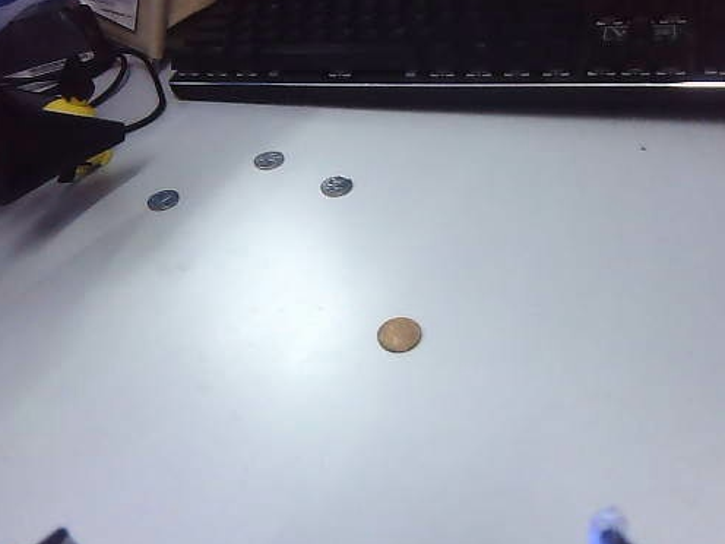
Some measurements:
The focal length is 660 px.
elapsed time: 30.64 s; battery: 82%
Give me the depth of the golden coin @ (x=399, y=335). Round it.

0.30 m

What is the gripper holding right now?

Nothing that can be seen.

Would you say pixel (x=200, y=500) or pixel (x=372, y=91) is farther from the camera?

Pixel (x=372, y=91)

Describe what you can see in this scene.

Several coins lie on a smooth white surface, three silvery ones towards the back left and one copper-gold one nearer the middle. A dark keyboard runs along the back edge. At the left there are dark cables and a black object with a bit of yellow.

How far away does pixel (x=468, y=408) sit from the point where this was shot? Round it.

0.27 m

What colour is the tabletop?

White.

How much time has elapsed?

30.64 s

